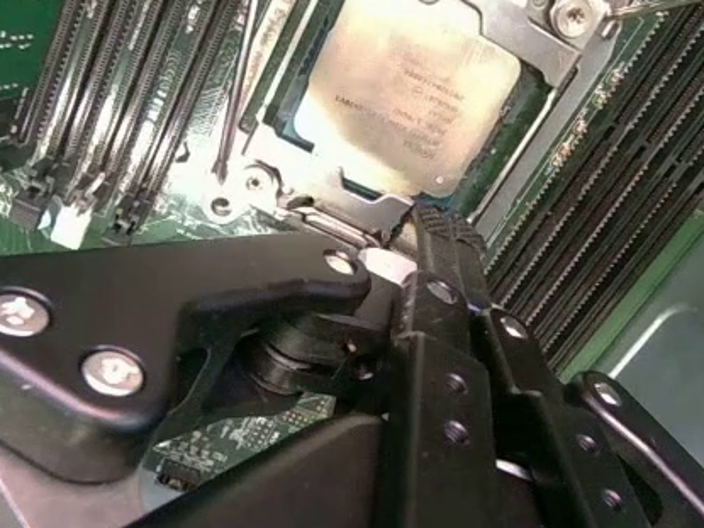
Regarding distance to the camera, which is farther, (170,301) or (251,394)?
(251,394)

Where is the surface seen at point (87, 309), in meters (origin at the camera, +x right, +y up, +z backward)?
(-0.029, -0.005, -0.075)

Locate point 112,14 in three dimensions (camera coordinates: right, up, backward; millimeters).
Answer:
(-53, 55, -154)

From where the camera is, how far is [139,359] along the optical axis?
2.85 inches

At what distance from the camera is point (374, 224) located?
0.566 feet

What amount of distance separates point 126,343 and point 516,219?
12.5 cm

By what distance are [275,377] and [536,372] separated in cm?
4.3

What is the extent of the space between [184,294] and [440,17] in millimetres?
96

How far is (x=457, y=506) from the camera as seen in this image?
69 mm

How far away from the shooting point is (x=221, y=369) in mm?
106

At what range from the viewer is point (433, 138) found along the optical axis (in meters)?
0.161

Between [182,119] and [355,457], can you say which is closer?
[355,457]

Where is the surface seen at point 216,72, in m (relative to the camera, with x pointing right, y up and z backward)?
(-0.031, 0.045, -0.160)

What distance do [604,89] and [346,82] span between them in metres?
0.063

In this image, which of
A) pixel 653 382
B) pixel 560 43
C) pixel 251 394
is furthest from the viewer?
pixel 653 382

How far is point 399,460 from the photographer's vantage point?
7.4 centimetres

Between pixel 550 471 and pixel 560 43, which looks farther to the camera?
pixel 560 43

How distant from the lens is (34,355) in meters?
0.067

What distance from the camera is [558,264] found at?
0.183m

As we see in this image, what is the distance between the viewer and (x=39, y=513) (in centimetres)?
6.4

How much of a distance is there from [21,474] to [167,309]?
24 mm

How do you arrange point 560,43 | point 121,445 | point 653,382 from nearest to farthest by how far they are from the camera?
point 121,445
point 560,43
point 653,382
